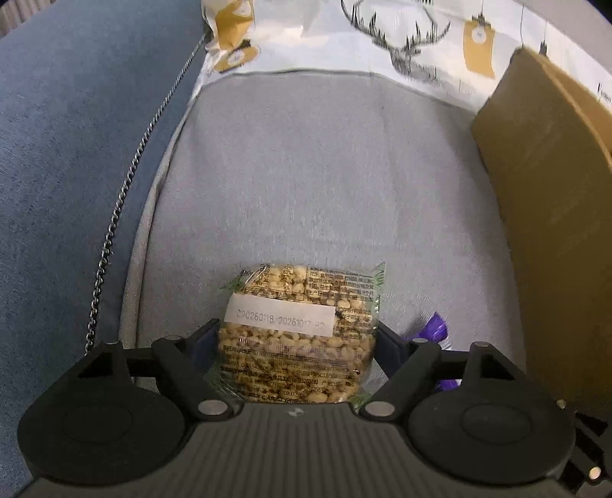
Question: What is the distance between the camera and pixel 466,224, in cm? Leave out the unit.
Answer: 20.9

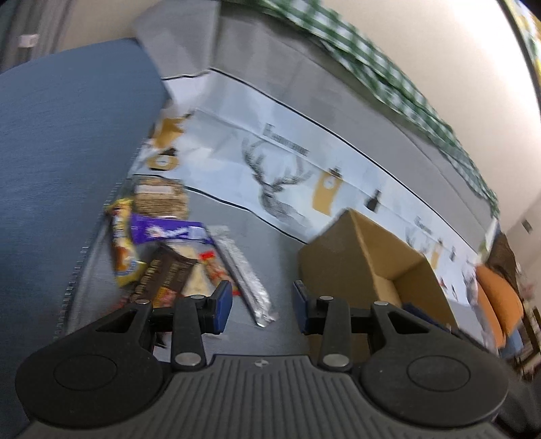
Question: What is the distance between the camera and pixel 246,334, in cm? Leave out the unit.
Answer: 29.1

